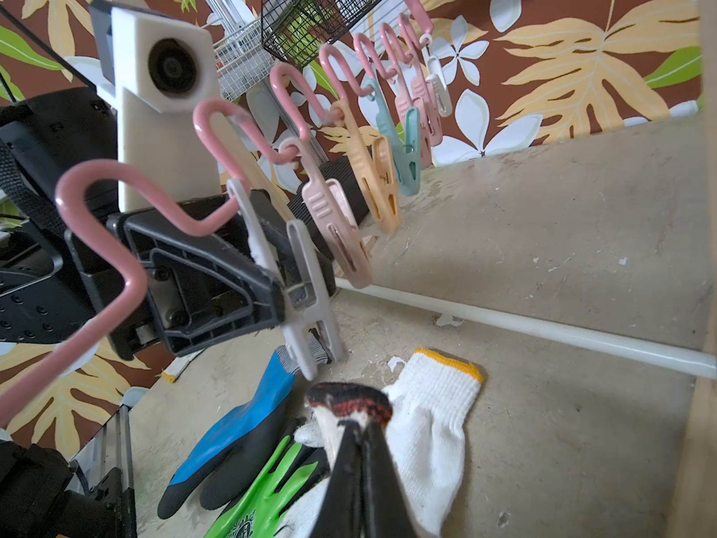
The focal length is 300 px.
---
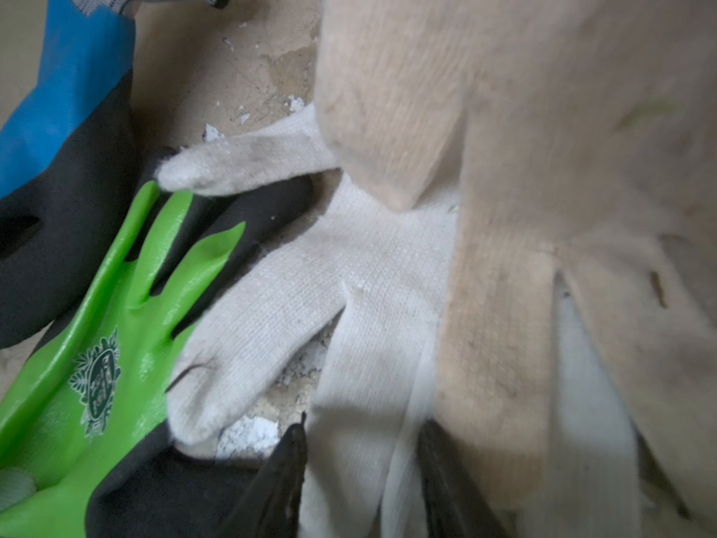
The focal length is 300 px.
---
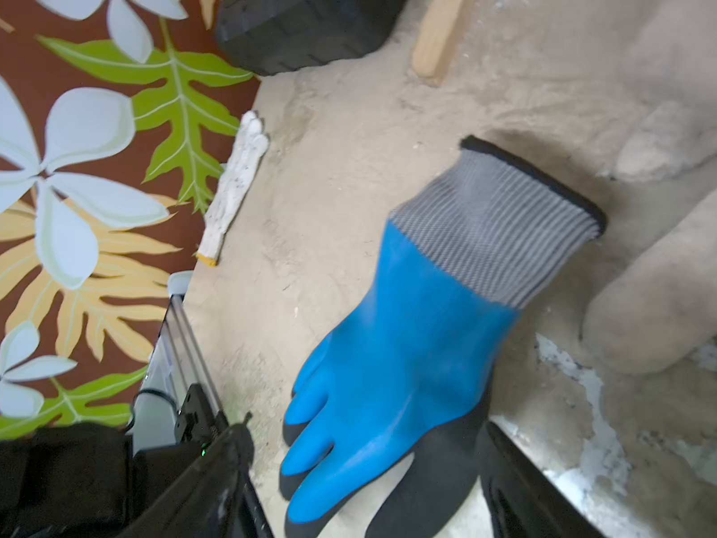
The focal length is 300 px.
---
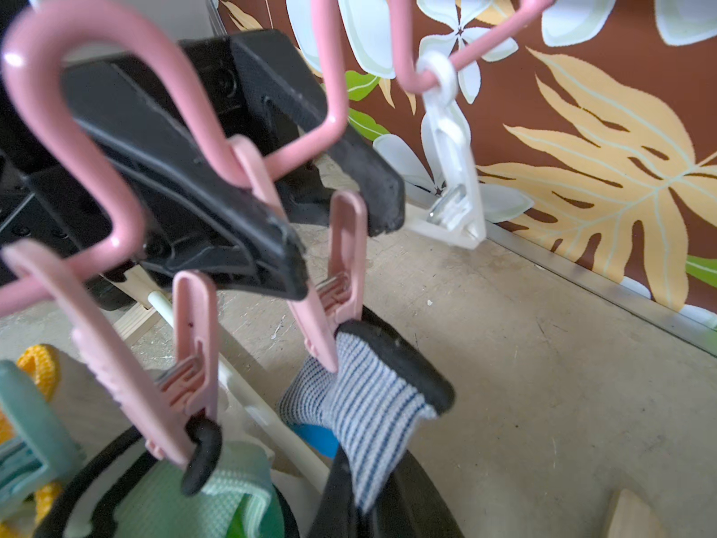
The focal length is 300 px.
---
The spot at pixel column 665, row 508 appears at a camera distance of 18.5 centimetres.
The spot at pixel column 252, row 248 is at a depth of 6.9 centimetres.
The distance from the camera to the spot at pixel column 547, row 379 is 23.6 centimetres.
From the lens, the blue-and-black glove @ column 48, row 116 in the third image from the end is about 11.7 centimetres away.
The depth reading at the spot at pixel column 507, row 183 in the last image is 31.2 centimetres.
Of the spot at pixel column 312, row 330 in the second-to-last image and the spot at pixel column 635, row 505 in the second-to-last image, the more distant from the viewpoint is the spot at pixel column 312, row 330 in the second-to-last image.
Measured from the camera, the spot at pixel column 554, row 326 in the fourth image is 25.8 centimetres away.
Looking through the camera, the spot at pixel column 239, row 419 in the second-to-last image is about 30.7 centimetres away.
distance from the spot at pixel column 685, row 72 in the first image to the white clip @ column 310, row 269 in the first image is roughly 51.6 centimetres
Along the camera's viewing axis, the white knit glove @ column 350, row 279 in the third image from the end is 9.9 centimetres out.
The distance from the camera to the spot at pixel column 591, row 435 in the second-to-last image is 13.9 centimetres.
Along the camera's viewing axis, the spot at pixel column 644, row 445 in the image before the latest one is 12.8 centimetres out.
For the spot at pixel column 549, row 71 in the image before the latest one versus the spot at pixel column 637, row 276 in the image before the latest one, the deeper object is the spot at pixel column 549, row 71 in the image before the latest one.
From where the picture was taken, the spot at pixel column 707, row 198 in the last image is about 20.6 centimetres away.
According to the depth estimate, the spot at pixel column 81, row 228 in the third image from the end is 12.7 centimetres from the camera.
